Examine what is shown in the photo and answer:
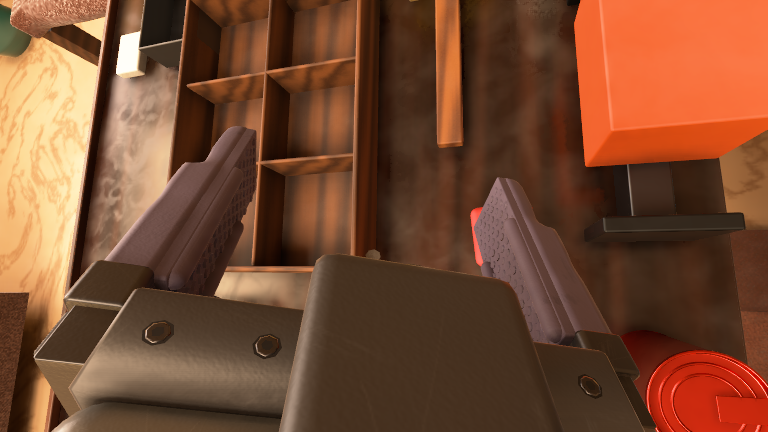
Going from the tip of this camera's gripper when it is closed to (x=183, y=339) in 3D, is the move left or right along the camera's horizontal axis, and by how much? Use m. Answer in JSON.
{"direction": "left", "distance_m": 0.029}

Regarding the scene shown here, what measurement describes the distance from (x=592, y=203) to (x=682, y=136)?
10.6 centimetres

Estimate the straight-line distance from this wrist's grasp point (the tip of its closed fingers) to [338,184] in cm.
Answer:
26.0

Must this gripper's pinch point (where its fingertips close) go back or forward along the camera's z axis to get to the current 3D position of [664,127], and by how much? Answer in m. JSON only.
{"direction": "forward", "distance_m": 0.072}

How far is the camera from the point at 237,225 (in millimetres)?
134

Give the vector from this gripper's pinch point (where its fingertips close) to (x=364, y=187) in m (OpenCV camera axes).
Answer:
(-0.015, -0.014, 0.208)

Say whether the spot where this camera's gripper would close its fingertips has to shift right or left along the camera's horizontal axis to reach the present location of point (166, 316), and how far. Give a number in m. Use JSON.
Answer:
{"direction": "left", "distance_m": 0.034}

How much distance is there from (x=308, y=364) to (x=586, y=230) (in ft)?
1.112

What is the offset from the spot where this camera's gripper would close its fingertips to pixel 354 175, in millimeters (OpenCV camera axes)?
(-23, -23, 191)

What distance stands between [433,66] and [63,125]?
84.03 inches

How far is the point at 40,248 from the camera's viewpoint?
1732 millimetres

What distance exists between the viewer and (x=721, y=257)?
1.011 feet

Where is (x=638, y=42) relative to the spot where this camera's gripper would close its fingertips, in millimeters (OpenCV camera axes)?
(163, -95, 82)

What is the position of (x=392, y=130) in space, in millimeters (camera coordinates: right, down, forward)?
(9, -91, 411)

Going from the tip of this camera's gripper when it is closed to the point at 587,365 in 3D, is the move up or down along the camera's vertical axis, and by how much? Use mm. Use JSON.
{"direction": "down", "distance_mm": 44}

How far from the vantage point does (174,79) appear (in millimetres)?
516

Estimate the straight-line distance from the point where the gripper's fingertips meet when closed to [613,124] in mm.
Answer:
171

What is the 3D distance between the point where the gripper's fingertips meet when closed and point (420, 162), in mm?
245

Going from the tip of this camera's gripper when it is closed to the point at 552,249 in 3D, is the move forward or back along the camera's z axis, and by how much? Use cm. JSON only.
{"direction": "back", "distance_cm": 3.5}

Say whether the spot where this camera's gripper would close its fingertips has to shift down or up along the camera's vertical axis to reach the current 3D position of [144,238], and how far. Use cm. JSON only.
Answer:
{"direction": "down", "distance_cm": 1.9}
